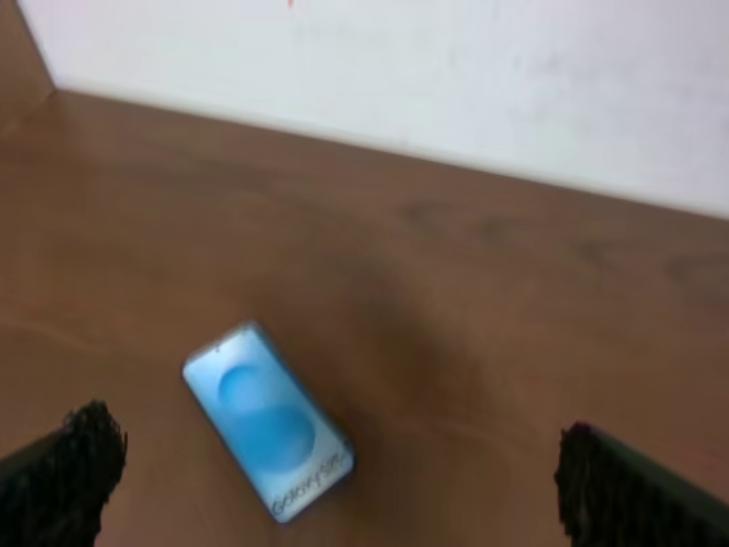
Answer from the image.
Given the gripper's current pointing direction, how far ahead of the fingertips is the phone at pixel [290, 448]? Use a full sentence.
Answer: Looking down the gripper's axis, the fingertips are behind the phone at pixel [290, 448] by 8.3 in.
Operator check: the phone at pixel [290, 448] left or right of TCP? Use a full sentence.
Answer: Relative to the end effector, the phone at pixel [290, 448] falls on the left.
